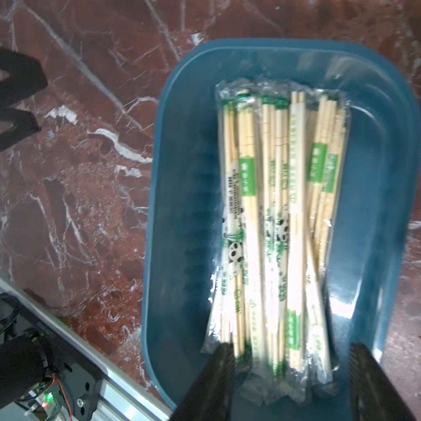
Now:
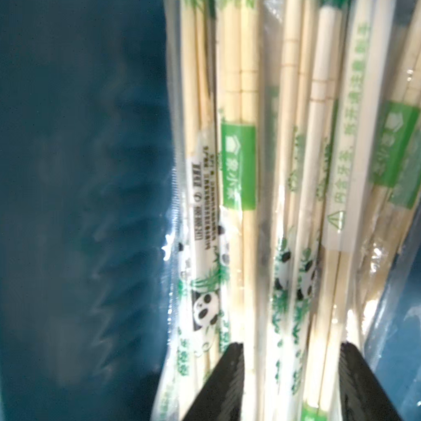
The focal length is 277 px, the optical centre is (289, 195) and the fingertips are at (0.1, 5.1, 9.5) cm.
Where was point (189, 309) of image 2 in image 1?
[227, 251]
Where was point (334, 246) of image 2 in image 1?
[293, 212]
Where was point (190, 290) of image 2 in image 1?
[227, 241]
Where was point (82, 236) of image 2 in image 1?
[178, 217]
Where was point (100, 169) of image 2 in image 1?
[188, 184]
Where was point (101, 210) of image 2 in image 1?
[187, 204]
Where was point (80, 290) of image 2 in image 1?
[175, 241]
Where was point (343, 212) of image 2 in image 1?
[295, 194]
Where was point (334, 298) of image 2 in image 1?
[296, 239]
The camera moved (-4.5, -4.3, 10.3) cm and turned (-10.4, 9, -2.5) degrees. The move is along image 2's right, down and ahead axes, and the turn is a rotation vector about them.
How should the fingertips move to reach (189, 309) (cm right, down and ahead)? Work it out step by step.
In image 1: (227, 251)
Lens distortion: small
Corrected for the turn = (227, 251) rotated by (10.4, -9, 2.5) degrees = (179, 198)
Shift in y = 198 - 309 = -111 px
Pixels from centre = 198 - 195 = 3 px
Depth = (focal length * move down - pixels from centre * move ahead) / shift = (277 * (-4.3) - 3 * 10.3) / (-111) = (-1191.1 - 30.9) / (-111) = -1222 / (-111) = 11.0 cm
Right of the camera ≈ -4.0 cm
Down from the camera ≈ 4.2 cm
Offset = (right, down, depth) - fingertips = (-4.0, 4.2, 11.0) - (0.1, 5.1, 9.5) = (-4.1, -0.9, 1.5) cm
Would closing now pinch that exact spot? no
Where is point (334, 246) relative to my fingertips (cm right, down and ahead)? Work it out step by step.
In image 1: (293, 212)
Lens distortion: small
Corrected for the turn = (293, 212) rotated by (10.4, -9, 2.5) degrees = (249, 161)
Shift in x = 249 - 334 = -85 px
Pixels from centre = 249 - 289 = -40 px
Depth = (focal length * move right - pixels from centre * move ahead) / shift = (277 * (-4.5) - (-40) * 10.3) / (-85) = (-1246.5 - (-412)) / (-85) = -834.5 / (-85) = 9.8 cm
Right of the camera = (x - centre x) * depth / focal length = (334 - 289) * 9.8 / 277 = 1.6 cm
Down from the camera = (y - centre y) * depth / focal length = (246 - 195) * 9.8 / 277 = 1.8 cm
Offset = (right, down, depth) - fingertips = (1.6, 1.8, 9.8) - (0.1, 5.1, 9.5) = (1.5, -3.3, 0.3) cm
Would closing now pinch that exact spot? no
